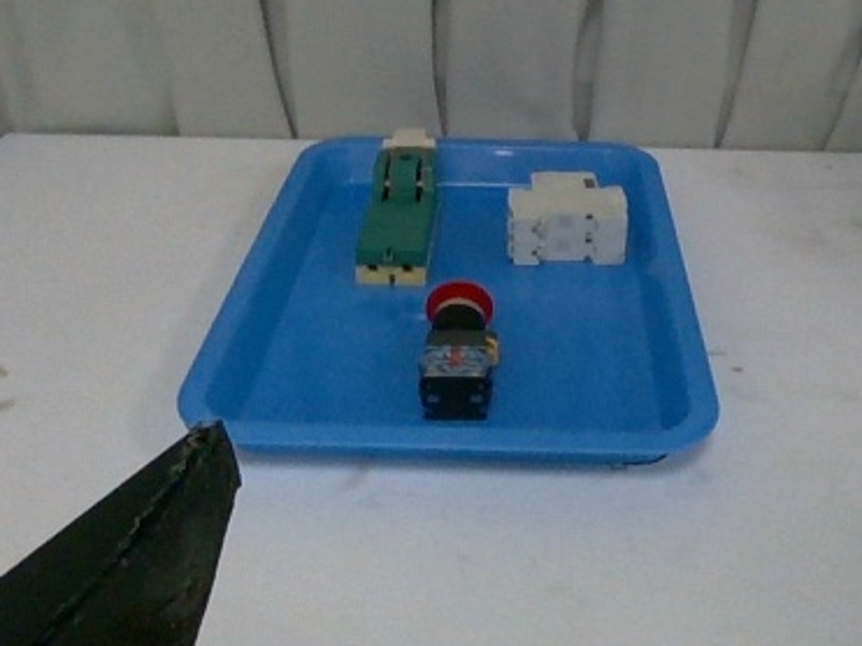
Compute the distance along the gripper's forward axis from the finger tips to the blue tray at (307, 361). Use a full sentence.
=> Depth-wise, along the approach, the blue tray at (307, 361) lies in front of the fingers by 34.5 centimetres.
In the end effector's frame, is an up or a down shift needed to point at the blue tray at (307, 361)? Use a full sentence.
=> In the gripper's own frame, pointing straight at the blue tray at (307, 361) requires the gripper to move down.
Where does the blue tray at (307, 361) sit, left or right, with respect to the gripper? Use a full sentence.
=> In this image, the blue tray at (307, 361) sits on the gripper's left.
